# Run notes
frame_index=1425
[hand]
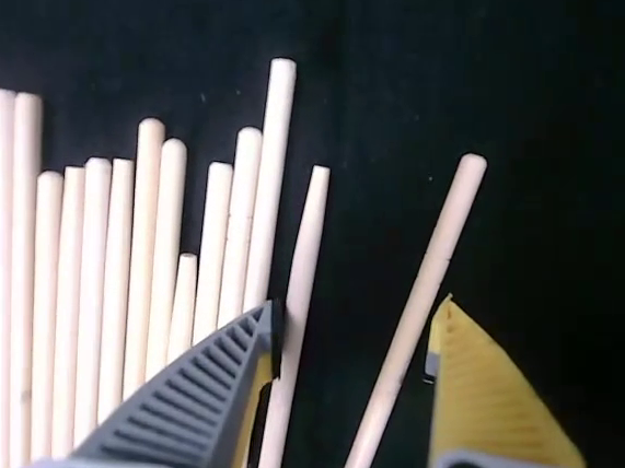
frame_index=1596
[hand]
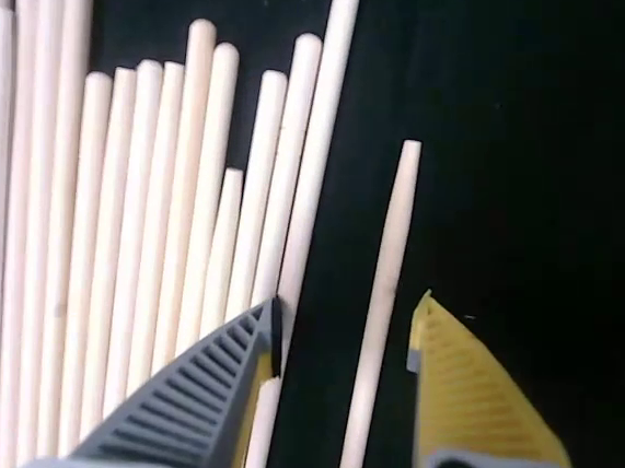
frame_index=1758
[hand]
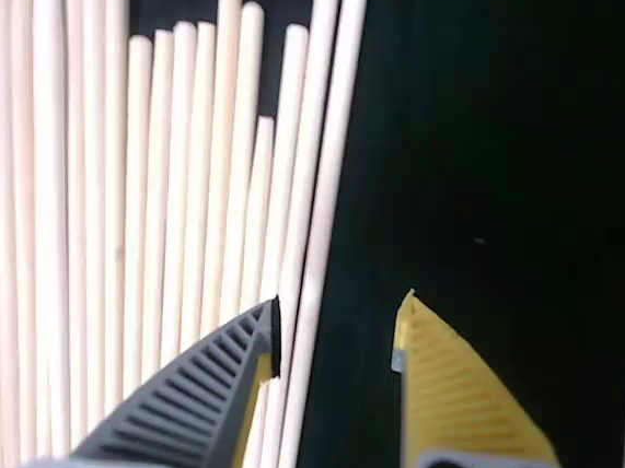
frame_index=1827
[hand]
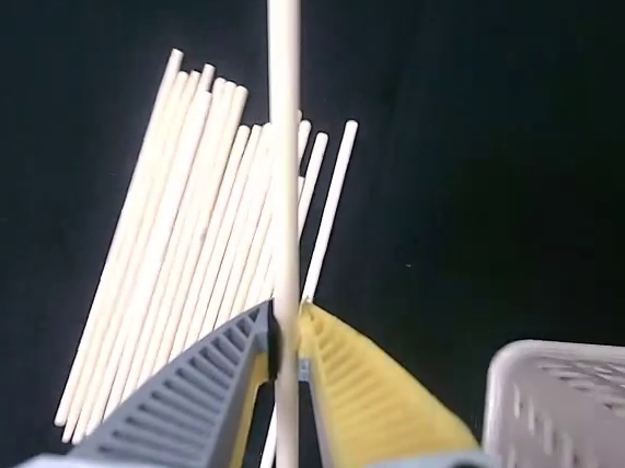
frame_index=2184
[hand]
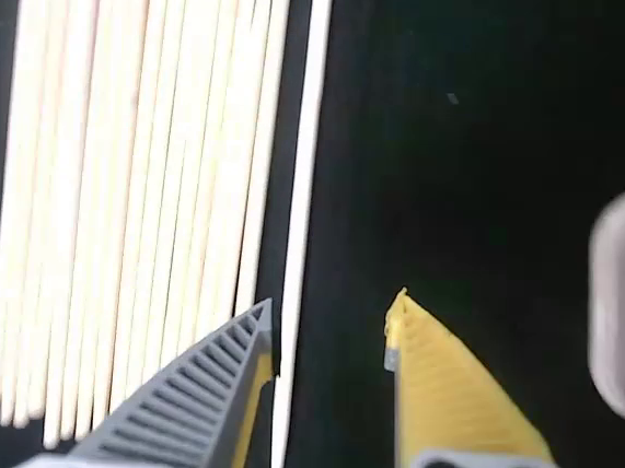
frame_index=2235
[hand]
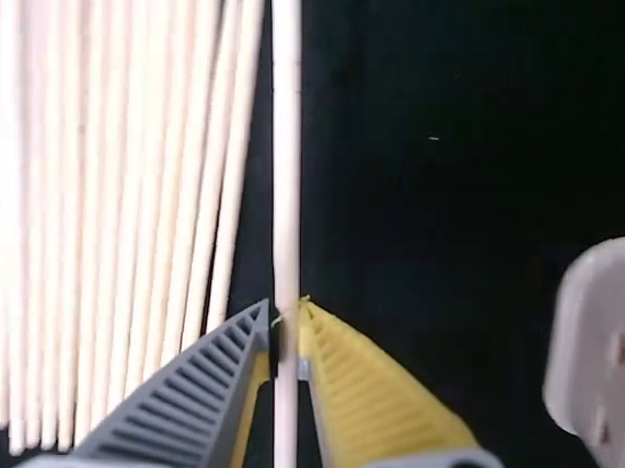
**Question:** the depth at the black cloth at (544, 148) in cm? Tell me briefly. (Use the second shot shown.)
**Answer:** About 11.5 cm.

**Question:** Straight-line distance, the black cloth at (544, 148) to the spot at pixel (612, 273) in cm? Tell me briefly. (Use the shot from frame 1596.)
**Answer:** Roughly 3.5 cm.

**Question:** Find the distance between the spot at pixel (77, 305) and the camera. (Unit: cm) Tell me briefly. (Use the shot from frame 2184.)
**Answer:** It's roughly 17.0 cm from the lens.

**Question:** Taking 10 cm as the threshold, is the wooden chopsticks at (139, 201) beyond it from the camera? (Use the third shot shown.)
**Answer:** yep

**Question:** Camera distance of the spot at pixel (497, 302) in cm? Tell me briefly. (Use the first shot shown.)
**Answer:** Looks like 12.2 cm.

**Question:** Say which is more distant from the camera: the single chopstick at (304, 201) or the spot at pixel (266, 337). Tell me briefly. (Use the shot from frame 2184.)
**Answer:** That would be the single chopstick at (304, 201).

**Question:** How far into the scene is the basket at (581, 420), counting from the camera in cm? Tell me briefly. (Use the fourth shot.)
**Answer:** That's 17.0 cm.

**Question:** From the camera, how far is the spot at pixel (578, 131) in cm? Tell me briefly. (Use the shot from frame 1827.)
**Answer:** 23.1 cm.

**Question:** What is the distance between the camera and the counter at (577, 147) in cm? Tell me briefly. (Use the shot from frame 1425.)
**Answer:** I'd say 11.2 cm.

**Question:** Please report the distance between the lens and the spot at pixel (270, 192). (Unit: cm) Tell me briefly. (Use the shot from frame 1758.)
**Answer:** Estimated at 13.3 cm.

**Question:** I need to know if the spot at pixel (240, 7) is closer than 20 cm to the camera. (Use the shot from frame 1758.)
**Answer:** yep

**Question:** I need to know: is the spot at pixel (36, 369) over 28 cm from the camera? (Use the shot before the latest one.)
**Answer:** nope

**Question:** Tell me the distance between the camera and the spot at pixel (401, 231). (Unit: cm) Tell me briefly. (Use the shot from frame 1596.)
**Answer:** About 12.3 cm from the camera.

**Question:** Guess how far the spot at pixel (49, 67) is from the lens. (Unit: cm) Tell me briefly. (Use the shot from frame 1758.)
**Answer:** Roughly 12.8 cm from the viewpoint.

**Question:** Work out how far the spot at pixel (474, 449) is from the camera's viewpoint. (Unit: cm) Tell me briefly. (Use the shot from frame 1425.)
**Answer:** It's about 8.3 cm away.

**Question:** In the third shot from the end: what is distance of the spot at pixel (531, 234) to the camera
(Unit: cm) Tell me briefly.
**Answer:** The camera is 23.4 cm from the spot at pixel (531, 234).

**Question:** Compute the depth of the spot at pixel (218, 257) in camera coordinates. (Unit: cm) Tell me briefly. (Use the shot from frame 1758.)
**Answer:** 14.1 cm.

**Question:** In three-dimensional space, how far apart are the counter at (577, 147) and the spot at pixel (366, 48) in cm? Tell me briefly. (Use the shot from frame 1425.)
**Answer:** Close to 5.1 cm.

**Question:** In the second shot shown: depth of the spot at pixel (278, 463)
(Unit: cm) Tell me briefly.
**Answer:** Close to 14.2 cm.

